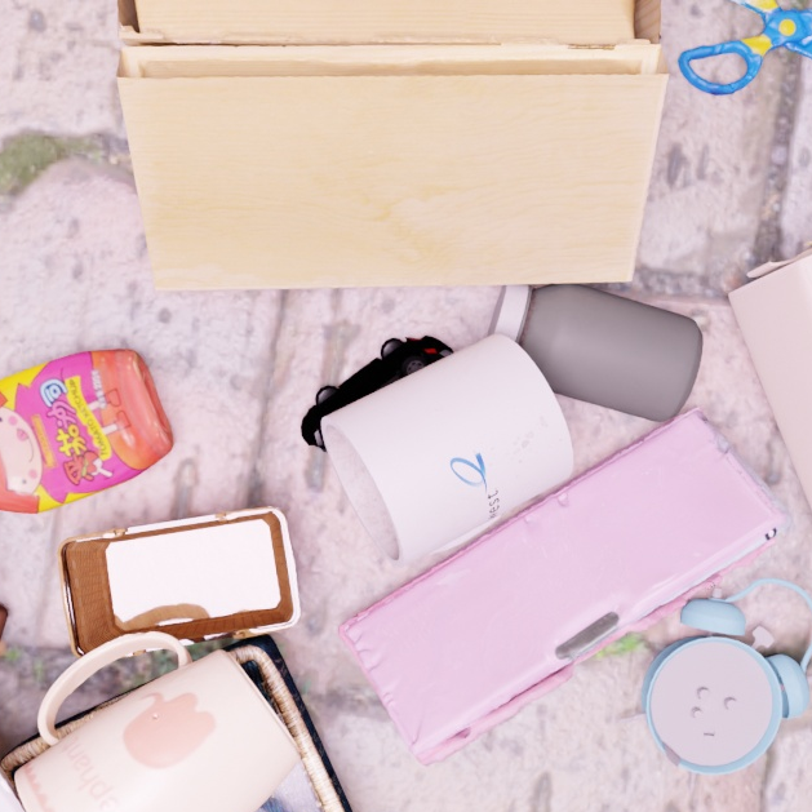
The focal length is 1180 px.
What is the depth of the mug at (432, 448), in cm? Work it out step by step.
Endpoints: (349, 503), (556, 397)
Actual size ≈ 11.9 cm
Apparent size = sqrt((556 - 349)^2 + (503 - 397)^2) = 233 px
Depth = focal length * actual size / apparent size = 1180 * 11.9 / 233 = 60.3 cm
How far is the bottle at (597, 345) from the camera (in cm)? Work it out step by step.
Endpoints: (494, 316), (697, 374)
Actual size ≈ 11.3 cm
Apparent size = sqrt((697 - 494)^2 + (374 - 316)^2) = 211 px
Depth = focal length * actual size / apparent size = 1180 * 11.3 / 211 = 63.2 cm
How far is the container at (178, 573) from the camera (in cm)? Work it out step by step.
Endpoints: (64, 600), (294, 567)
Actual size ≈ 12.0 cm
Apparent size = sqrt((294 - 64)^2 + (600 - 567)^2) = 232 px
Depth = focal length * actual size / apparent size = 1180 * 12.0 / 232 = 61.0 cm
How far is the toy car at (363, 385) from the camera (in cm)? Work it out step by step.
Endpoints: (302, 436), (434, 337)
Actual size ≈ 8.9 cm
Apparent size = sqrt((434 - 302)^2 + (436 - 337)^2) = 165 px
Depth = focal length * actual size / apparent size = 1180 * 8.9 / 165 = 63.6 cm
